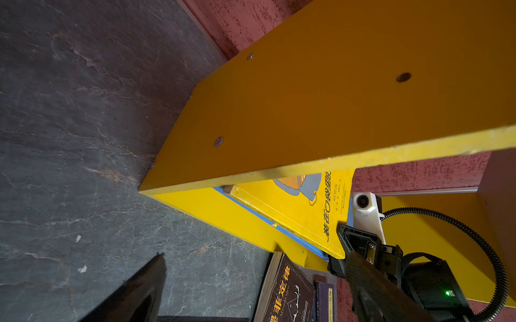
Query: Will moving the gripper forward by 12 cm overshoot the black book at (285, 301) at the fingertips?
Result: No
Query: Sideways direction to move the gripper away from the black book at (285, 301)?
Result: Left
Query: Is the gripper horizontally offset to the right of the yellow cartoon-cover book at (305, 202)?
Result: No
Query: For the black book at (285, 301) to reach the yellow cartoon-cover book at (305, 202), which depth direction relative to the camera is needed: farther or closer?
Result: Closer
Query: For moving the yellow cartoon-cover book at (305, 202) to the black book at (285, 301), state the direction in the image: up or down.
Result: Down
